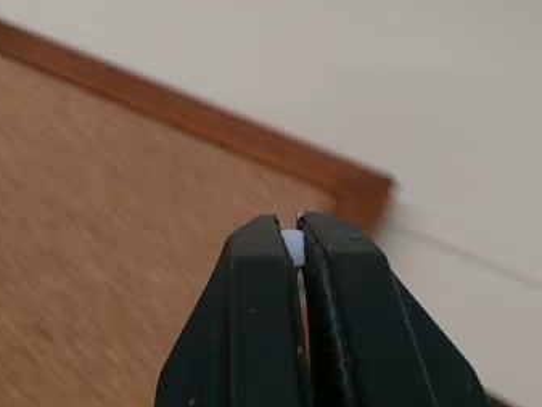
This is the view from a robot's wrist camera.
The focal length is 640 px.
- Let me know the depth of the spot at pixel x=169, y=243.
- roughly 7.8 inches
- How far off is the spot at pixel x=357, y=238 from whoever took this picture?
- roughly 3.4 inches
- Tell me the distance from the viewpoint to the spot at pixel x=182, y=219.
- roughly 8.1 inches
- Camera distance of the spot at pixel x=375, y=343?
- roughly 2.7 inches
